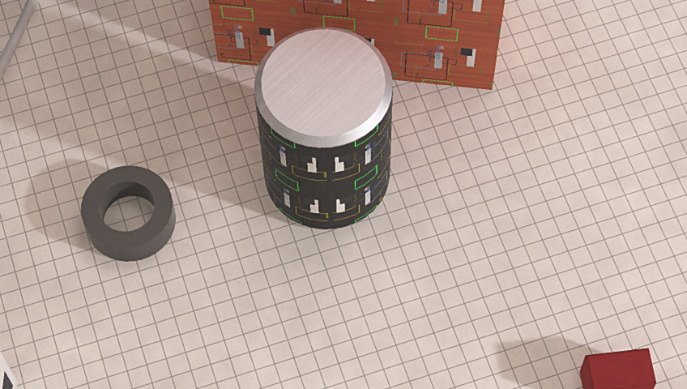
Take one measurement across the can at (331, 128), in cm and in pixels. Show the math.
Real span ≈ 7.1 cm
Edges: (258, 128), (390, 128)
Span in pixels = 390 − 258 = 132 px
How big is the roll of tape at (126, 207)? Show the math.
Real span ≈ 5.6 cm
Edges: (113, 169), (145, 258)
Span in pixels = √((145 − 113)² + (258 − 169)²) = 95 px
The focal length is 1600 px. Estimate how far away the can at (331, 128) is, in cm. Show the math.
Depth = focal length × real span / span in pixels = 1600 × 7.1 / 132 = 86.1 cm
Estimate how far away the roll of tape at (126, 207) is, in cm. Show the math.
Depth = focal length × real span / span in pixels = 1600 × 5.6 / 95 = 94.3 cm
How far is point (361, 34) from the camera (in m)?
0.937
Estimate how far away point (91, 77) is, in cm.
98.3
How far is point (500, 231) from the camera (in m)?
0.934
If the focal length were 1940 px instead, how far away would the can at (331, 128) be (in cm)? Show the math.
Depth = focal length × real span / span in pixels = 1940 × 7.1 / 132 = 104.3 cm
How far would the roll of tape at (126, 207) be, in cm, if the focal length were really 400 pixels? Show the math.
Depth = focal length × real span / span in pixels = 400 × 5.6 / 95 = 23.6 cm
